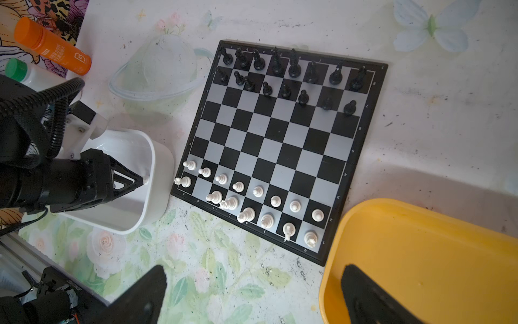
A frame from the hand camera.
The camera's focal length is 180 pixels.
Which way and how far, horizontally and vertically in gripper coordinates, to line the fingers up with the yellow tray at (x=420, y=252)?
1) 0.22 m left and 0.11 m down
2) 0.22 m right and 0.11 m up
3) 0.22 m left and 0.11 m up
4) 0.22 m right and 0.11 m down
4)
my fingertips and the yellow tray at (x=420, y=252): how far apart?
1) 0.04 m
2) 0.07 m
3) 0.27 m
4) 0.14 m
3)
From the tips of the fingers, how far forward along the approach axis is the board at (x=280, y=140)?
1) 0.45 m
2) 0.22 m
2)
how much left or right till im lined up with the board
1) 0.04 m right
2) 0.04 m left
1)
